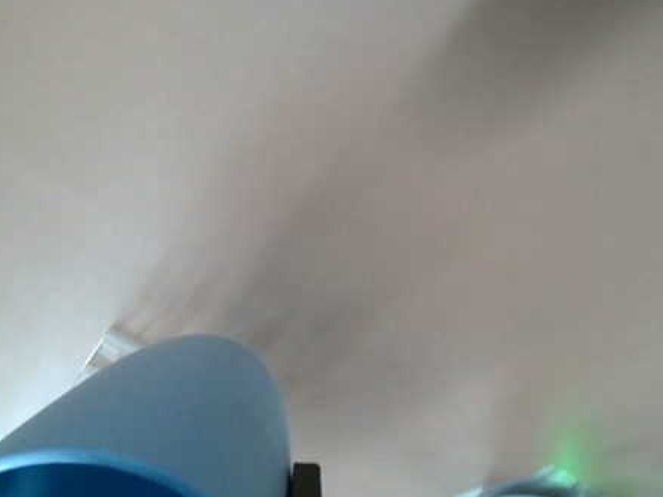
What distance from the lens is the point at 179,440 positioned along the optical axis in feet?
0.379

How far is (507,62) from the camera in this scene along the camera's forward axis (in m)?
0.374

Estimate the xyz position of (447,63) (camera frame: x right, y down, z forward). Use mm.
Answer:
(75, -119, 385)

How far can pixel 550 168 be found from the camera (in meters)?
0.417

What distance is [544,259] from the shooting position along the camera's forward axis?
0.473m

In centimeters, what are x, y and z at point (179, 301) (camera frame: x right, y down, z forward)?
(-16.7, 5.8, 63.7)

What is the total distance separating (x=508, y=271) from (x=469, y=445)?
0.991ft

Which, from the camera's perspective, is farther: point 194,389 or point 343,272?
point 343,272

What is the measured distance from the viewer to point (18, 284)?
69.6cm

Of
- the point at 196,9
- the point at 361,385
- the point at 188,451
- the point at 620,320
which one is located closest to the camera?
the point at 188,451

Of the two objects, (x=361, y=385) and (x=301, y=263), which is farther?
(x=361, y=385)

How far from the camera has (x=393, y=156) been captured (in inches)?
17.41

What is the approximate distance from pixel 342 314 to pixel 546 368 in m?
0.208

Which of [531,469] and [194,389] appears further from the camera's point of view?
[531,469]

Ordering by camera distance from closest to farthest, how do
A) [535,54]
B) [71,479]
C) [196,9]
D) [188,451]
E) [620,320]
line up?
1. [188,451]
2. [71,479]
3. [535,54]
4. [196,9]
5. [620,320]

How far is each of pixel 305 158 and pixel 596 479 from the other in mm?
534

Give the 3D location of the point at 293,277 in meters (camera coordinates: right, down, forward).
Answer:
(-0.036, 0.028, 0.562)

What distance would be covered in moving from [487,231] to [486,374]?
19.4 centimetres

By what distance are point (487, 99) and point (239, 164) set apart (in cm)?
20.3

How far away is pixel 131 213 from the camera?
1.830ft

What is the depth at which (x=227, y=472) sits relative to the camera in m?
0.116

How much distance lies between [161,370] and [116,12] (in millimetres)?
349

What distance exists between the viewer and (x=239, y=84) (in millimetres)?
433
